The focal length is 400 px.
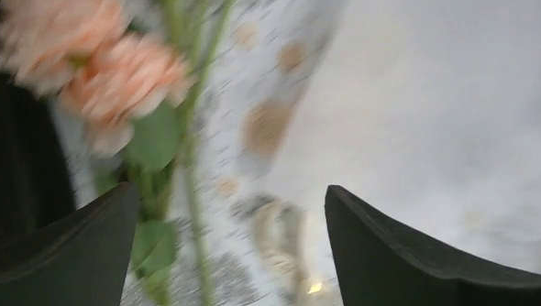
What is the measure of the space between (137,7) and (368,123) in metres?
0.186

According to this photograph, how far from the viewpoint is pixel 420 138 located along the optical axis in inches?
12.43

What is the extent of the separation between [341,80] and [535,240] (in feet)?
0.727

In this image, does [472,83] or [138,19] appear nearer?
[138,19]

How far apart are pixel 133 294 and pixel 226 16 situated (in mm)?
209

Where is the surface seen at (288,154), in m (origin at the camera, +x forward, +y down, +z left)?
(0.293, 0.001, -0.012)

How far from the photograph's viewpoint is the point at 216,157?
281mm

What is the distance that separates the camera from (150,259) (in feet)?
0.833

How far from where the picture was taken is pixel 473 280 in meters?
0.067

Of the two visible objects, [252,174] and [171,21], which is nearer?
[171,21]

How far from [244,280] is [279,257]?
1.23 inches

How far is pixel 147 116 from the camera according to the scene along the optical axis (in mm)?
216

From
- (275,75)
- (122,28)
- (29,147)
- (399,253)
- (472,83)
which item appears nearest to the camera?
(399,253)

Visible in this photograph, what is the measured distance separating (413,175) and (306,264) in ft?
0.356

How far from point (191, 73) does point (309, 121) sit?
92mm

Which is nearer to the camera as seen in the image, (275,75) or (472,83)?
(275,75)

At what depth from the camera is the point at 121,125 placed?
21.3 centimetres

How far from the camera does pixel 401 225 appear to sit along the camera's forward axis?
4.34 inches

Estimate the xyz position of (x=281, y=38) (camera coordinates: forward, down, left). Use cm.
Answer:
(28.1, -8.2, -0.7)

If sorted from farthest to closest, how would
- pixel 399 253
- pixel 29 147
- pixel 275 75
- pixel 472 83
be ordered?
pixel 472 83, pixel 275 75, pixel 29 147, pixel 399 253

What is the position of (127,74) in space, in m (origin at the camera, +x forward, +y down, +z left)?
(0.205, -0.042, 0.077)

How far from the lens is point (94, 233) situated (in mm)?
100

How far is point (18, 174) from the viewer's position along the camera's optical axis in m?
0.225
